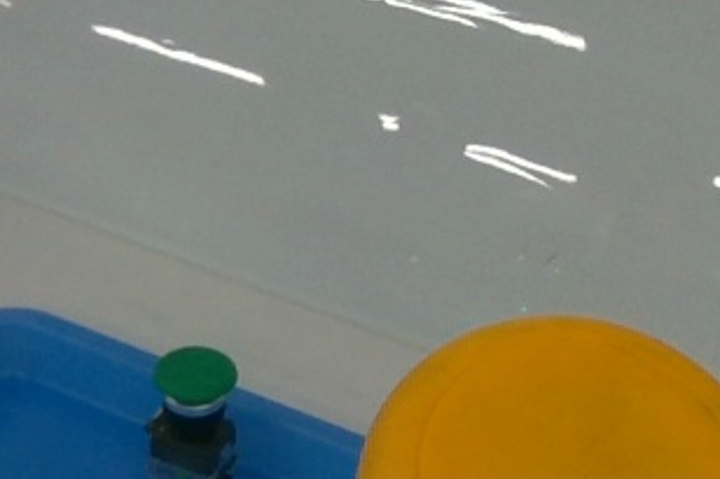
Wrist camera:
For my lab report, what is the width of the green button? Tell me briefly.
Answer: Width-wise, the green button comes in at 3.5 cm.
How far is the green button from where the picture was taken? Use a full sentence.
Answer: The image puts the green button at a depth of 42.5 cm.
